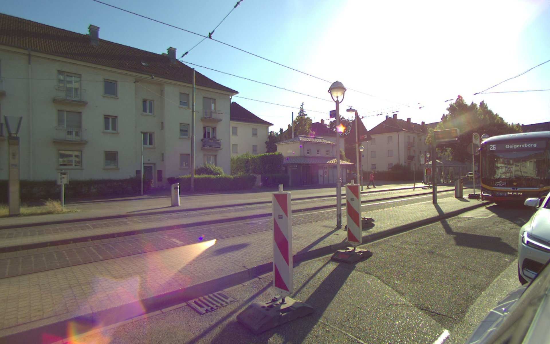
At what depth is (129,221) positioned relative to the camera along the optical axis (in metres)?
9.74

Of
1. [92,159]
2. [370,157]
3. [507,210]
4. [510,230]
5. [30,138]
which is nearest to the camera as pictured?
[510,230]

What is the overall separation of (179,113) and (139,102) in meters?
3.58

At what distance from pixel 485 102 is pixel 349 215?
2528 inches

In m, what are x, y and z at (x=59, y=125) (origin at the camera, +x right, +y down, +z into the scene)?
(-15.99, -3.12, 21.44)

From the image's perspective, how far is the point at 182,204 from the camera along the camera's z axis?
14.0m

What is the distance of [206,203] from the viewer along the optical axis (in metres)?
14.1

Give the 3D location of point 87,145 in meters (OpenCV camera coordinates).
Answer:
(-14.56, -1.79, 22.54)

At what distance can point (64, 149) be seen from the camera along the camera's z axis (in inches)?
853

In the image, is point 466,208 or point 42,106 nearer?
point 466,208

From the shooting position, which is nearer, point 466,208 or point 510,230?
point 510,230

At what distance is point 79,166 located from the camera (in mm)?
22308

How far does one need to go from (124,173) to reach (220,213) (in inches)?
690

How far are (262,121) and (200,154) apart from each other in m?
24.1

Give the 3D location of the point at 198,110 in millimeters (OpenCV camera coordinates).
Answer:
(-7377, -5705, 28877)

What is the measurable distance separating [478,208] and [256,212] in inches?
356

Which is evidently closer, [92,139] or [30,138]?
[30,138]

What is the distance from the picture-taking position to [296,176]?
34.9 m

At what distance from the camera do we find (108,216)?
419 inches

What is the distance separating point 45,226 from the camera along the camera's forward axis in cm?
910

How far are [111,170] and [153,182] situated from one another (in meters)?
3.96

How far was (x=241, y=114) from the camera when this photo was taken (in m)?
50.5

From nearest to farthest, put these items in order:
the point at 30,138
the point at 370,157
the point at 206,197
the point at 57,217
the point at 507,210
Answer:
1. the point at 57,217
2. the point at 507,210
3. the point at 206,197
4. the point at 30,138
5. the point at 370,157
